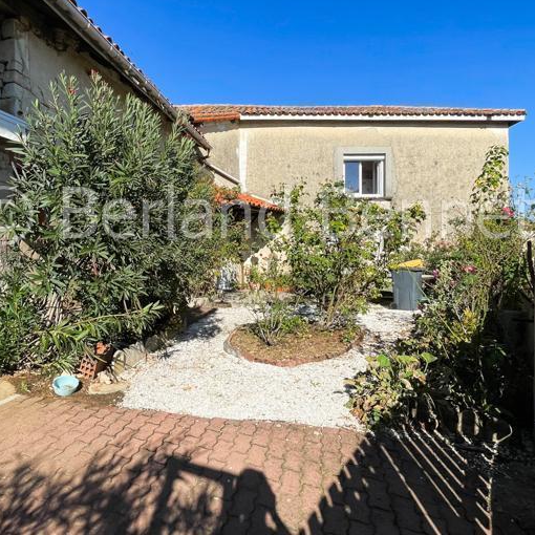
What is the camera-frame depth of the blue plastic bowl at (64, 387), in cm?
438.3
